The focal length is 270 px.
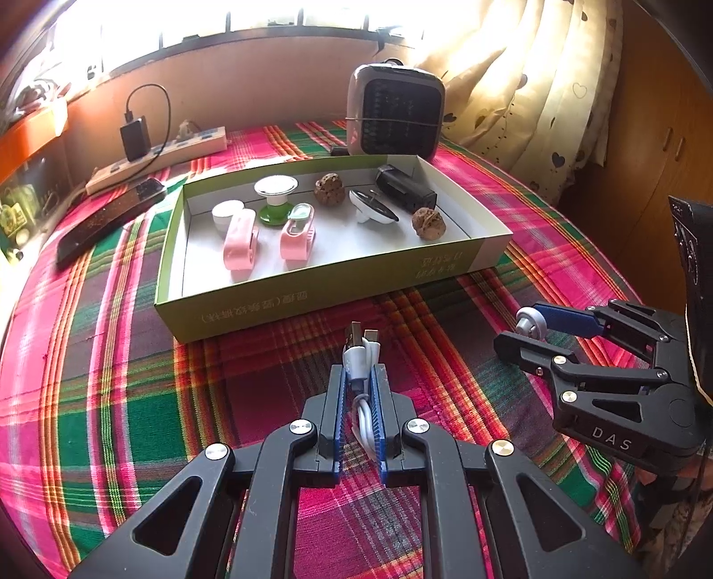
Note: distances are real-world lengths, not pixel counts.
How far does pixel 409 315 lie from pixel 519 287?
0.352ft

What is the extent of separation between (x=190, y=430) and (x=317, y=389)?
0.230 ft

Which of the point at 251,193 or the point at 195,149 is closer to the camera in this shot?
the point at 251,193

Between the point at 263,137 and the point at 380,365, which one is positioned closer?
the point at 380,365

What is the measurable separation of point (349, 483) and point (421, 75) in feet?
1.216

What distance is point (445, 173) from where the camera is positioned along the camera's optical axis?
330mm

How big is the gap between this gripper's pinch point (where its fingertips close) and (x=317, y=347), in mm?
29

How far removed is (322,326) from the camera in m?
0.156

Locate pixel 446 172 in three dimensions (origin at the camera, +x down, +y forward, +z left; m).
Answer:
(-0.181, 0.335, -0.125)

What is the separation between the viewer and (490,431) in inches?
4.83

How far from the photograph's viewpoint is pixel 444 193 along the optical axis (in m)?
0.240

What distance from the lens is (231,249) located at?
6.24 inches

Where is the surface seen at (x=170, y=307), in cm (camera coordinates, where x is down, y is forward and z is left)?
(0.2, 11.2, 9.0)

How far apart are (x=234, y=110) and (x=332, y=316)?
0.505m

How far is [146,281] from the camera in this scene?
163 mm

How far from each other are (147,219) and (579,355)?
412mm

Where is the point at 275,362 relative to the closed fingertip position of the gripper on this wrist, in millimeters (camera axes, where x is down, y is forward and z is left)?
(-3, 8, 43)

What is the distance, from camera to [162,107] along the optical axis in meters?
0.324

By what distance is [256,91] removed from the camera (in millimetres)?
389

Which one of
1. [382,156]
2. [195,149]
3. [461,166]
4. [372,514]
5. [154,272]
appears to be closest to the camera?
[372,514]

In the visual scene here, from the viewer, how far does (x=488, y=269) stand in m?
0.204

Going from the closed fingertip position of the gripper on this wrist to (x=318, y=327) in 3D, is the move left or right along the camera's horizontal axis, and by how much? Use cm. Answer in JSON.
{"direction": "left", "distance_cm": 2.1}

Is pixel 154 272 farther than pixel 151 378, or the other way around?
pixel 154 272

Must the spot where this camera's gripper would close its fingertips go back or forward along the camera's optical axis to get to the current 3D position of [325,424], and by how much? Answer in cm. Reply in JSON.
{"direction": "back", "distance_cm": 5.0}

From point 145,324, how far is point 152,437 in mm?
76

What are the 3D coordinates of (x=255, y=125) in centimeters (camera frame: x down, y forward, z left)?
(-35.2, 43.5, 20.0)

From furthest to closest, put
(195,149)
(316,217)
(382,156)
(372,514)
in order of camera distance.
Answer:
(195,149) → (382,156) → (316,217) → (372,514)
